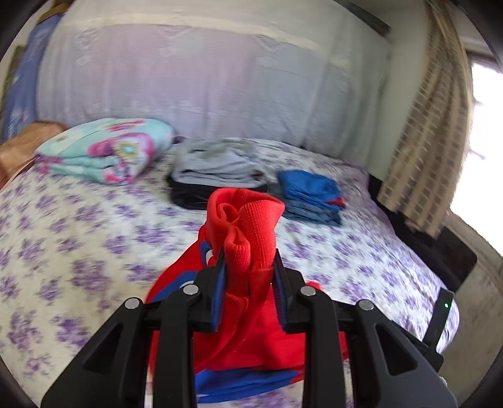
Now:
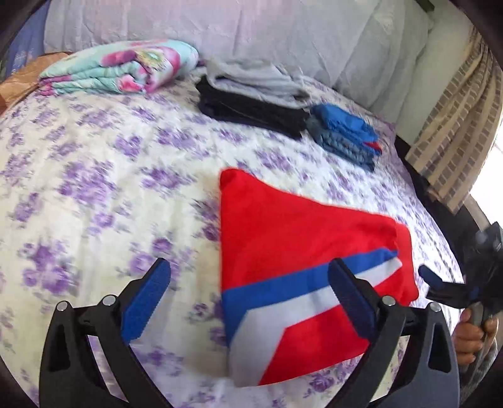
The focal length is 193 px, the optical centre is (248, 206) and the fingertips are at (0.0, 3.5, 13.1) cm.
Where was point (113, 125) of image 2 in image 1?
[103, 224]
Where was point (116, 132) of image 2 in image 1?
[106, 232]
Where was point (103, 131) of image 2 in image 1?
[96, 230]
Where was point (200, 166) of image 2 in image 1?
[169, 261]
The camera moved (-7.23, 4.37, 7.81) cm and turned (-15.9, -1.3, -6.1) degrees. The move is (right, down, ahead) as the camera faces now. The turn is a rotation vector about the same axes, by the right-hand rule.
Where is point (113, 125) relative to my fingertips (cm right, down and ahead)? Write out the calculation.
In image 1: (103, 224)
Lens distortion: too large to triangulate
Depth by eye ≈ 21.3 cm
Right of the camera ≈ -19.8 cm
Down from the camera ≈ -11.9 cm
From the fingertips = (right, down, depth) − fingertips = (-19.8, -11.9, 21.3) − (0.0, 3.5, 13.1) = (-19.8, -15.4, 8.2) cm
Between the fingers? no
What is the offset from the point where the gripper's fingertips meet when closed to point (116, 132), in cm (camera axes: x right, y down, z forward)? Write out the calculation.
In image 1: (106, 232)
Lens distortion: too large to triangulate
Depth by eye ≈ 20.8 cm
Right of the camera ≈ -18.4 cm
Down from the camera ≈ -10.3 cm
From the fingertips = (right, down, depth) − fingertips = (-18.4, -10.3, 20.8) − (0.0, 3.5, 13.1) = (-18.4, -13.8, 7.7) cm
Between the fingers? no
